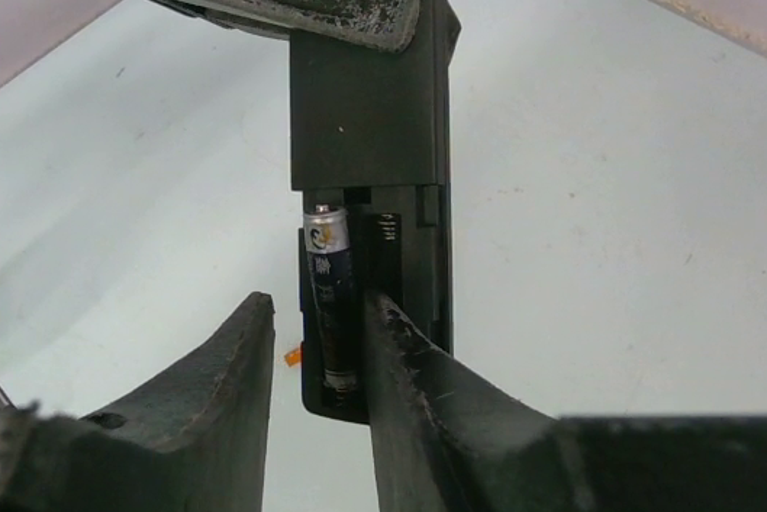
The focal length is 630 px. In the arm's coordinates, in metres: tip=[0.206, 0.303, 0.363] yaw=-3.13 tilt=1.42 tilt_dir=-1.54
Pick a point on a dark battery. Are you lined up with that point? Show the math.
Dark battery: at (325, 222)
Where the gripper would land if lowered vertically: (317, 303)
Gap right in the image ≈ 0.004 m
Gap up in the image ≈ 0.011 m
Image right, in the arm's axes = (cos(yaw), sin(yaw)) = (cos(-3.13), sin(-3.13)) = (-1.000, -0.012)
Image up, in the arm's axes = (-sin(yaw), cos(yaw)) = (0.012, -1.000)
Move = gap right · image right + gap up · image up = 0.004 · (-1.000, -0.012) + 0.011 · (0.012, -1.000) = (-0.004, -0.011) m
Target = tip + move = (0.206, 0.303) + (-0.004, -0.011) = (0.202, 0.292) m
Distance to move = √((-0.004)² + (-0.011)²) = 0.012 m
Lined up (within 0.02 m)? 0.012 < 0.02, so yes
